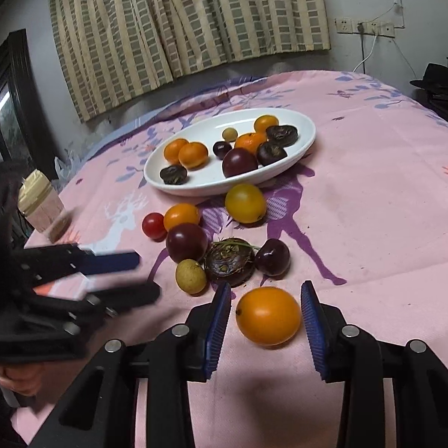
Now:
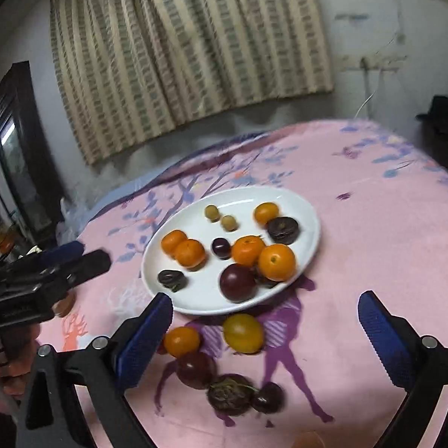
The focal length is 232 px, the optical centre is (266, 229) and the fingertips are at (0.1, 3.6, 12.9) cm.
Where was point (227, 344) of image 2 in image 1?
[228, 217]
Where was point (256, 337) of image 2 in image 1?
[258, 202]
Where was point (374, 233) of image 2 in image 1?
[367, 141]
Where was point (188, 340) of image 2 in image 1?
[188, 213]
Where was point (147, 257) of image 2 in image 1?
[149, 163]
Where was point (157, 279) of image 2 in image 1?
[159, 175]
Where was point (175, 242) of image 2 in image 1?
[177, 147]
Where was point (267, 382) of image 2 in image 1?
[270, 239]
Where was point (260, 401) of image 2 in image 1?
[264, 257]
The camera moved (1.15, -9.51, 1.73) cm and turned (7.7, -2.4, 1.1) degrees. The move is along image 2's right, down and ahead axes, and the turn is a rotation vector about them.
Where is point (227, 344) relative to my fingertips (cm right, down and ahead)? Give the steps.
In image 1: (228, 217)
Lens distortion: too large to triangulate
Depth by eye ≈ 20.2 cm
Right of the camera ≈ -3.8 cm
Down from the camera ≈ 11.1 cm
Offset = (right, down, depth) - fingertips = (-3.8, 11.1, 20.2) - (0.1, 3.6, 12.9) = (-3.9, 7.5, 7.3) cm
Between the fingers? no
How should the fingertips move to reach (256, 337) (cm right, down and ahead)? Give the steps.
In image 1: (258, 202)
Lens distortion: too large to triangulate
Depth by eye ≈ 19.5 cm
Right of the camera ≈ -0.9 cm
Down from the camera ≈ 9.9 cm
Offset = (right, down, depth) - fingertips = (-0.9, 9.9, 19.5) - (0.1, 3.6, 12.9) = (-1.0, 6.3, 6.6) cm
Between the fingers? no
